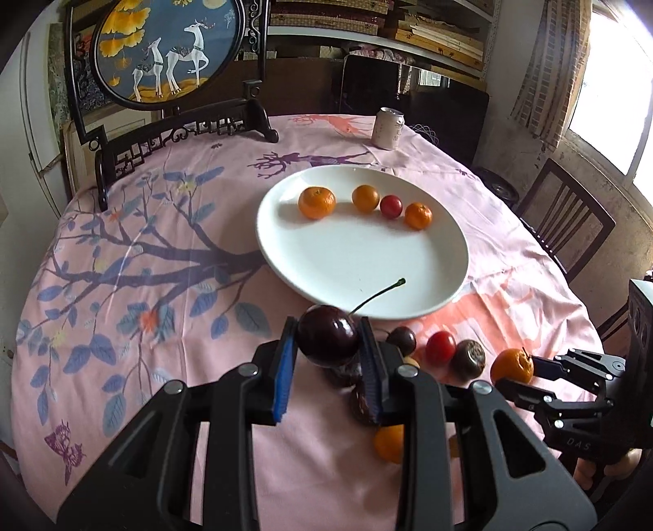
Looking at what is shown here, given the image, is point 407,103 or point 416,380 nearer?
point 416,380

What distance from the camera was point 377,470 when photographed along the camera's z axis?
140 mm

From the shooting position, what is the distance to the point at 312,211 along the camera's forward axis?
294 mm

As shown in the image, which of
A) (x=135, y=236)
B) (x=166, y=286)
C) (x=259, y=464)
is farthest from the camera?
(x=135, y=236)

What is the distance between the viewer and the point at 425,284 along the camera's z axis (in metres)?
0.263

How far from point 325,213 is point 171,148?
41.5 cm

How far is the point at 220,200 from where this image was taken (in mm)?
325

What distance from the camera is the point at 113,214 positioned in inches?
11.67

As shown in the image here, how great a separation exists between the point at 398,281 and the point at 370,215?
11.5 cm

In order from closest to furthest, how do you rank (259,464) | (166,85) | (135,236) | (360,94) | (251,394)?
(251,394), (259,464), (135,236), (166,85), (360,94)

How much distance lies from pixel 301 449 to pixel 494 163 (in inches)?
70.43

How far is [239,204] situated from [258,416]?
0.994 feet

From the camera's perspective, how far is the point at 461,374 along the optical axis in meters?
0.190

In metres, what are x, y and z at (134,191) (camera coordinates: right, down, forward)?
(-0.337, -0.118, 0.333)

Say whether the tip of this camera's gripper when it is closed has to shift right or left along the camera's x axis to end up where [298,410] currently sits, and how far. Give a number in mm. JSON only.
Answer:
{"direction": "left", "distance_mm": 22}

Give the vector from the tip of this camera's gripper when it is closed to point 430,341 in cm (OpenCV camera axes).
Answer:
(9.5, 4.0, 7.5)

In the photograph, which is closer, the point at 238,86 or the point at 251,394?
the point at 251,394

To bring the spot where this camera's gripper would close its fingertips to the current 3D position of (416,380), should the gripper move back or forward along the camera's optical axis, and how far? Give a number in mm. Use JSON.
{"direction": "back", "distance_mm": 63}

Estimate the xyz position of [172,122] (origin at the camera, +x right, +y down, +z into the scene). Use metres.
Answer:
(-0.297, -0.264, 0.363)

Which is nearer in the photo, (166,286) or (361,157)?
(166,286)

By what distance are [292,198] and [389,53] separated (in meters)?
1.295

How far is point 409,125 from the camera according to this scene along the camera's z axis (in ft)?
3.927

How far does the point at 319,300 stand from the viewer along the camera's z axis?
0.666ft

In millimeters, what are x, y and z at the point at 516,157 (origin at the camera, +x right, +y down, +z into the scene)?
(1184, -637, 1135)

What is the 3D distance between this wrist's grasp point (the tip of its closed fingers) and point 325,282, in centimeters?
12.0

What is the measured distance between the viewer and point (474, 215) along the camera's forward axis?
0.378 m

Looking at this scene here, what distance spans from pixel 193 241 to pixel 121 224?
15.3 cm
